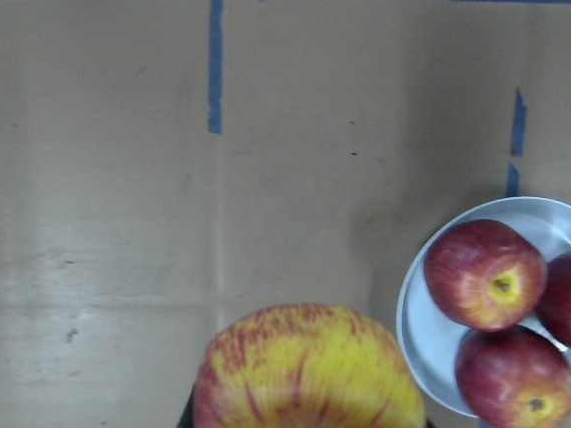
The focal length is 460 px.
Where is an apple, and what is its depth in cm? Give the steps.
Pixel: (305, 390)
Opposite edges: (194, 389), (418, 389)
Size in the image = 418 - 194 = 224 px
Physical size: about 5.9 cm
Depth = focal length * physical size / size in the image = 460 * 5.9 / 224 = 12.1 cm
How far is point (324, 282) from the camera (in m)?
0.369
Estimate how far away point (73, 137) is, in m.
0.347
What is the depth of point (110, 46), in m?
0.336
